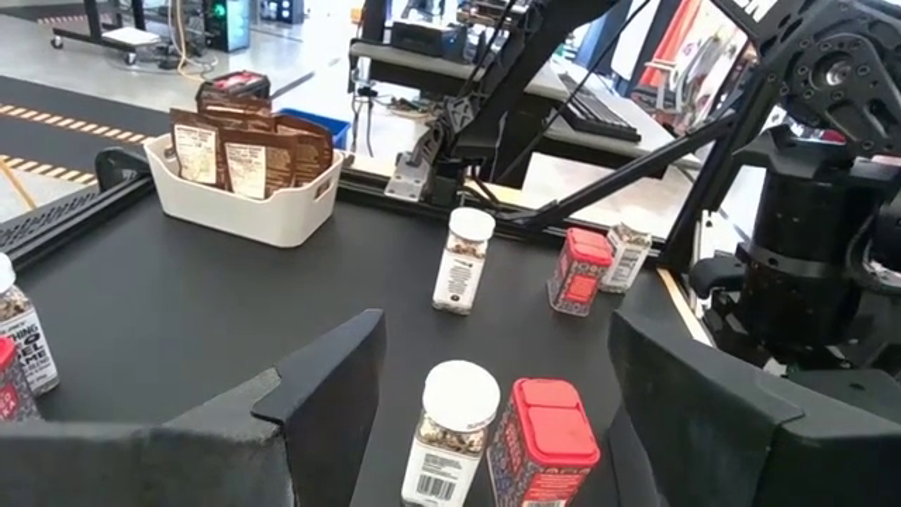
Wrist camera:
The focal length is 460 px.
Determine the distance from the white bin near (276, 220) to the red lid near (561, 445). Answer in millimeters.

Around 381 millimeters.

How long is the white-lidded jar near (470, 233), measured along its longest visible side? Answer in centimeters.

Best guess, 11 centimeters.

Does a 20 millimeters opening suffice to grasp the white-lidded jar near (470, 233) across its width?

No

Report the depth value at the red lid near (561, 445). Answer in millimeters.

281 millimeters, roughly.

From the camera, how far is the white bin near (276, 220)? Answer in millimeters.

Approximately 506 millimeters.

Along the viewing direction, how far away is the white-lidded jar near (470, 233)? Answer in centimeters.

It's 45 centimeters away.

